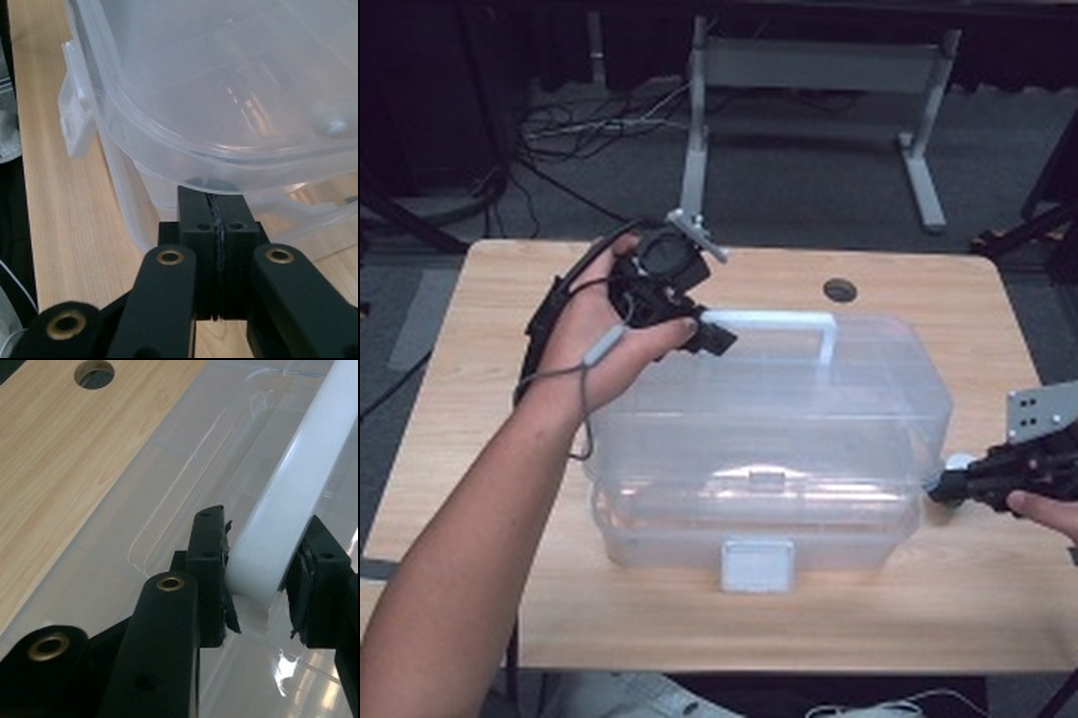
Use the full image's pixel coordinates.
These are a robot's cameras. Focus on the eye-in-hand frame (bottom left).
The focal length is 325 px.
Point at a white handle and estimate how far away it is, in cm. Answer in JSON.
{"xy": [316, 456], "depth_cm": 9.9}
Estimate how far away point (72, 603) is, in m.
0.308
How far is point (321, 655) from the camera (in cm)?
30.4
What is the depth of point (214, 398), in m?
0.399
